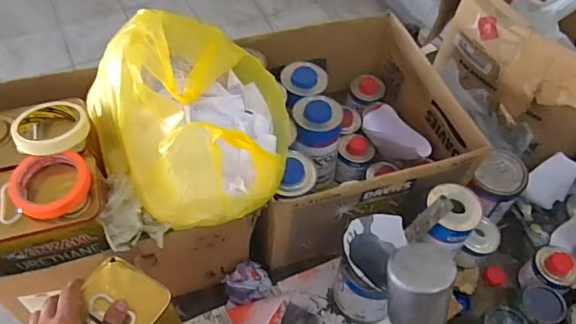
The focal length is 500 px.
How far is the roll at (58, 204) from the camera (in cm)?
65.3
